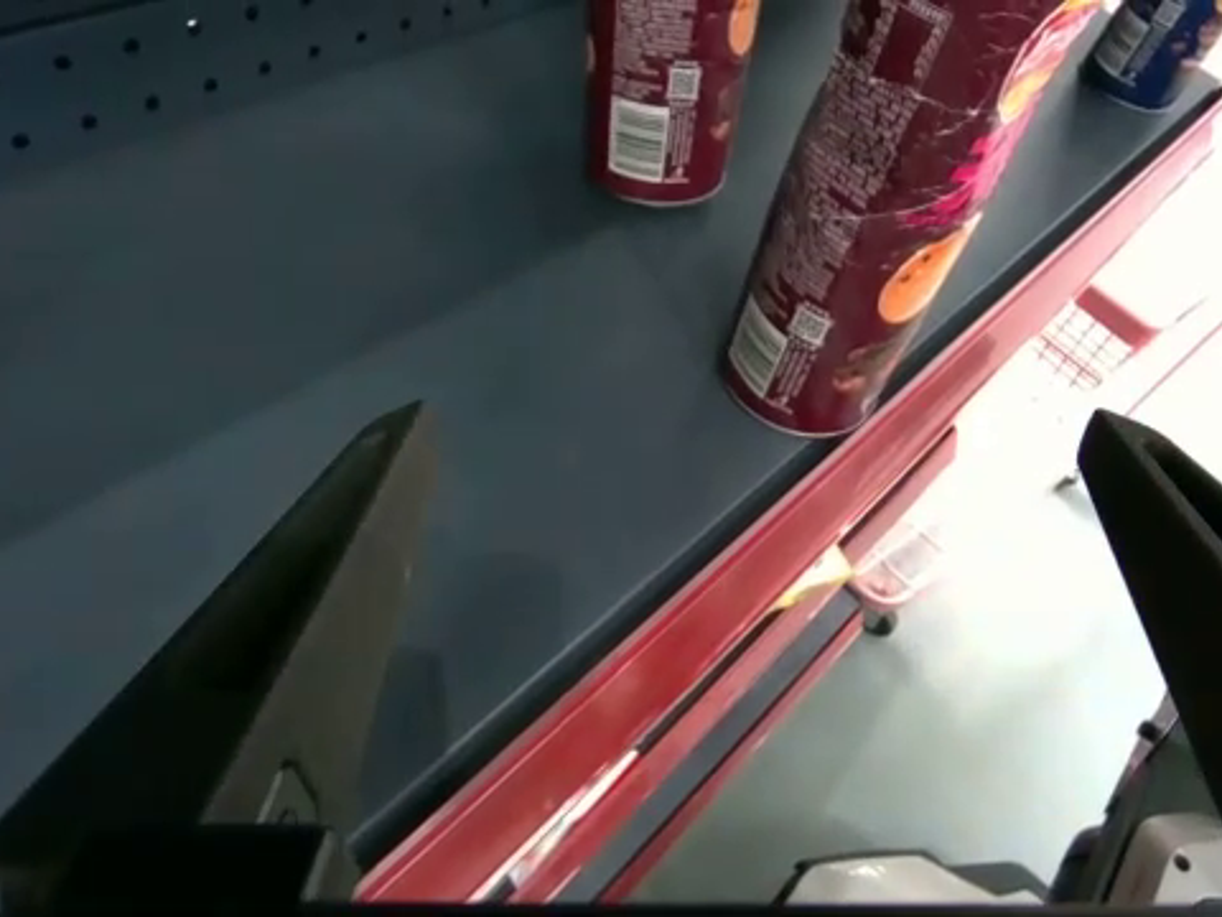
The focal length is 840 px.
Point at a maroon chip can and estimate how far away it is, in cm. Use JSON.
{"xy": [943, 67], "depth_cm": 21.9}
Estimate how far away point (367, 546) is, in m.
0.098
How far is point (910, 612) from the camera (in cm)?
143.9
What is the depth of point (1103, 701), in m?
1.478
